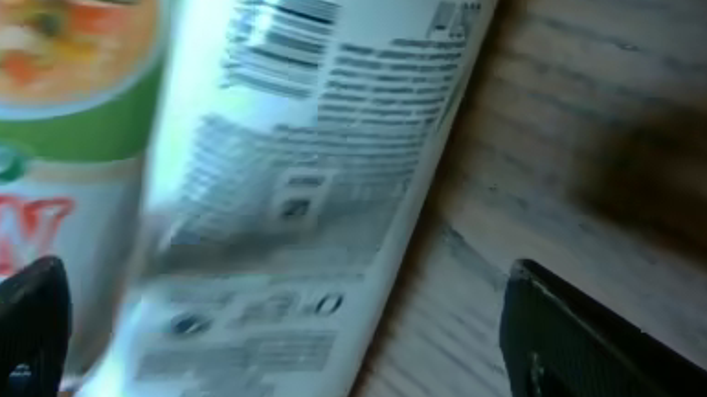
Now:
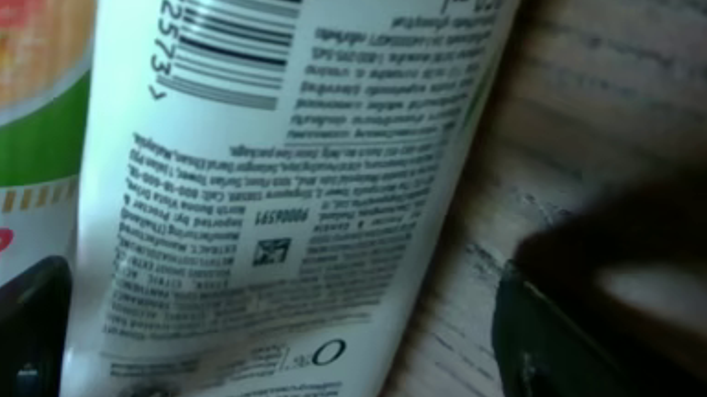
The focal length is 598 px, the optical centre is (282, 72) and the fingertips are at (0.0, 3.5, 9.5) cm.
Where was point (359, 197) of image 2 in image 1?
[360, 171]
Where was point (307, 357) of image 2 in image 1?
[312, 306]
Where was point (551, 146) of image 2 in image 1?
[509, 146]
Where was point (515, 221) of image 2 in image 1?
[480, 208]
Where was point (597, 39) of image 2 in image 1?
[545, 65]
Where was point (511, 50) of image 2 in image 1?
[478, 70]
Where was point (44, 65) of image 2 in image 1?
[118, 66]
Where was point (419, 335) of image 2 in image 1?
[401, 307]
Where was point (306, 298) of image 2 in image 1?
[316, 253]
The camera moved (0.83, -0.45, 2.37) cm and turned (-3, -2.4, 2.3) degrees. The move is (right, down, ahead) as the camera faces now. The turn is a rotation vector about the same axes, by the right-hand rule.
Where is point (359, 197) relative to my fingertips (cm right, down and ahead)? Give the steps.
Match in image 1: (360, 171)
Lens distortion: small
Without the rotation = (360, 171) rotated by (3, 2.4, -2.3) degrees = (388, 136)
Disparity in y = 136 - 197 = -61 px
Pixels from centre = 136 - 72 = 64 px
Depth = (focal length * move down - pixels from centre * move ahead) / disparity = (598 * (-0.45) - 64 * 2.37) / (-61) = (-269.1 - 151.68) / (-61) = -420.78 / (-61) = 6.9 cm
Right of the camera = (x - centre x) * depth / focal length = (359 - 282) * 6.9 / 598 = 0.9 cm
Down from the camera = (y - centre y) * depth / focal length = (197 - 72) * 6.9 / 598 = 1.4 cm
From the fingertips = (right, down, depth) - fingertips = (0.9, 1.4, 6.9) - (0.0, 3.5, 9.5) = (0.9, -2.1, -2.6) cm
If I closed now, would that point be between the fingertips? no
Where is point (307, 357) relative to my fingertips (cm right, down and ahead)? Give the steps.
Match in image 1: (312, 306)
Lens distortion: small
Without the rotation = (312, 306) rotated by (3, 2.4, -2.3) degrees = (345, 269)
Disparity in y = 269 - 357 = -88 px
Pixels from centre = 269 - 72 = 197 px
Depth = (focal length * move down - pixels from centre * move ahead) / disparity = (598 * (-0.45) - 197 * 2.37) / (-88) = (-269.1 - 466.89) / (-88) = -735.99 / (-88) = 8.4 cm
Right of the camera = (x - centre x) * depth / focal length = (307 - 282) * 8.4 / 598 = 0.4 cm
Down from the camera = (y - centre y) * depth / focal length = (357 - 72) * 8.4 / 598 = 4.0 cm
From the fingertips = (right, down, depth) - fingertips = (0.4, 4.0, 8.4) - (0.0, 3.5, 9.5) = (0.4, 0.5, -1.1) cm
If I closed now, would that point be between the fingertips? yes
